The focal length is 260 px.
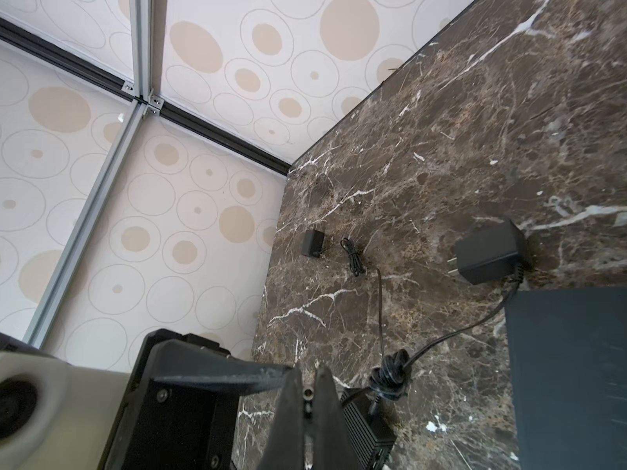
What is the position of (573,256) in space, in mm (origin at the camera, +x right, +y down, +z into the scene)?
(195, 15, 201)

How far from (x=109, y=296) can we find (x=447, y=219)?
0.687 metres

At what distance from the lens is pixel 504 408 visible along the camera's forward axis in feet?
0.688

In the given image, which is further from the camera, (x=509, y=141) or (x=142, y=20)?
(x=142, y=20)

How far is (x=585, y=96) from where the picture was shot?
0.223 metres

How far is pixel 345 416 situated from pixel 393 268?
17.4cm

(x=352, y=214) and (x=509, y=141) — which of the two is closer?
(x=509, y=141)

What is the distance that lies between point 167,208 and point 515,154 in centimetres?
71.0

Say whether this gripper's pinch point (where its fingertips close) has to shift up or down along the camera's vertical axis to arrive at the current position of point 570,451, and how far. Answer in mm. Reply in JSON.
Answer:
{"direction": "down", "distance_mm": 71}

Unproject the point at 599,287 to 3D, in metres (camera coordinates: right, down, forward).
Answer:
(0.179, 0.031, 0.167)

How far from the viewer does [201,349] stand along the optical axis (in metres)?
0.147

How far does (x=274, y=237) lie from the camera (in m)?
0.823

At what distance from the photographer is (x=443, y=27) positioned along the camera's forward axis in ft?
1.403

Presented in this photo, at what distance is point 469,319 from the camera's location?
0.821ft

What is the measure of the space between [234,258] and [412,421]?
0.588 m

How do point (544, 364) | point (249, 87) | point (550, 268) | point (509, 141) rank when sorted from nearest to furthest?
point (544, 364), point (550, 268), point (509, 141), point (249, 87)

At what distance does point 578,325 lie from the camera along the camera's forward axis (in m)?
0.170

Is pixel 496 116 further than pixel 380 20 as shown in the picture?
No

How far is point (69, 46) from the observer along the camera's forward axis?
58.8cm

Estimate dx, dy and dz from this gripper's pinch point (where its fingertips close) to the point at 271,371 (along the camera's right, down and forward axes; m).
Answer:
(-0.019, 0.014, 0.037)

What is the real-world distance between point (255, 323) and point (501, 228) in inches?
25.93

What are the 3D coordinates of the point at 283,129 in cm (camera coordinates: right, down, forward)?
(-8.2, -27.1, 72.0)

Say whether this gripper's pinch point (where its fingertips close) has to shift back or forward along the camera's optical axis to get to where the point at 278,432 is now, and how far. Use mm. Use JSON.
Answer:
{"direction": "back", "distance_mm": 29}

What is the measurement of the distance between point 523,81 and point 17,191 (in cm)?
87.3

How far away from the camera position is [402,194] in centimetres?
37.1

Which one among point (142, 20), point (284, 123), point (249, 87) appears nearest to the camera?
point (142, 20)

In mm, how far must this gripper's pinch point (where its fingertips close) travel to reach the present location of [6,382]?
108
